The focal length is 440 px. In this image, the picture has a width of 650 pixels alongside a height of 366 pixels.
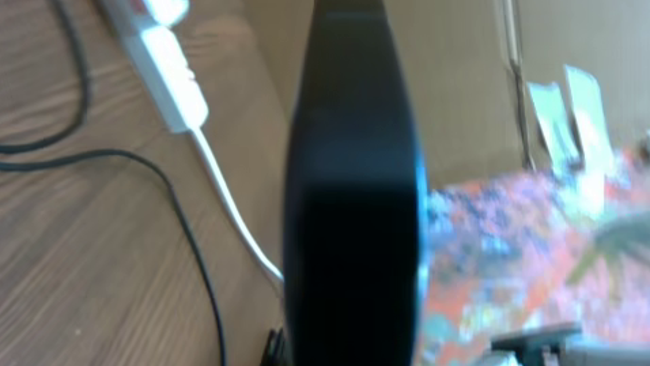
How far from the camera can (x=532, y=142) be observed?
84.5 centimetres

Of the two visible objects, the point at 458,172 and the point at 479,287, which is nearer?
the point at 458,172

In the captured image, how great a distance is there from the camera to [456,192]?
3.032 ft

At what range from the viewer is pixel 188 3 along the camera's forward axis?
0.586 meters

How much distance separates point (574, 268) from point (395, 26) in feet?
2.209

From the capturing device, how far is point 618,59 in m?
0.759

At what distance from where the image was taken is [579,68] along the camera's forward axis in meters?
0.773

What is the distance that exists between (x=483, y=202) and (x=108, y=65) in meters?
0.760

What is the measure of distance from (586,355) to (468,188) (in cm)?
46.4

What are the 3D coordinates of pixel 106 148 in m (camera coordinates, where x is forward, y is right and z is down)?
(0.372, -0.178, -0.028)

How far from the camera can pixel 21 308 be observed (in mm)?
267

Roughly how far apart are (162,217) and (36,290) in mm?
149

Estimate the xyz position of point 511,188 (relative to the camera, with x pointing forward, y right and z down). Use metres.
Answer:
(0.901, 0.391, 0.011)

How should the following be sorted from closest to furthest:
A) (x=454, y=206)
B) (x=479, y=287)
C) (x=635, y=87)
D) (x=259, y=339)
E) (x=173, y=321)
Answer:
(x=173, y=321) → (x=259, y=339) → (x=635, y=87) → (x=454, y=206) → (x=479, y=287)

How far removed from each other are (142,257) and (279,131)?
0.469 meters

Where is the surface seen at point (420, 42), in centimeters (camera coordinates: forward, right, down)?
(78.6, 17.2, -25.0)

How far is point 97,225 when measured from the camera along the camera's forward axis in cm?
34.1

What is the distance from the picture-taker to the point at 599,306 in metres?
1.001

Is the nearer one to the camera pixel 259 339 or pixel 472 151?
pixel 259 339

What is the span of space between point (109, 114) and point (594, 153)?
0.843 meters

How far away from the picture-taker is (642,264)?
0.937 m

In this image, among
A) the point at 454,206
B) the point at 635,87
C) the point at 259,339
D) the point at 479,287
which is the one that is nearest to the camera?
the point at 259,339
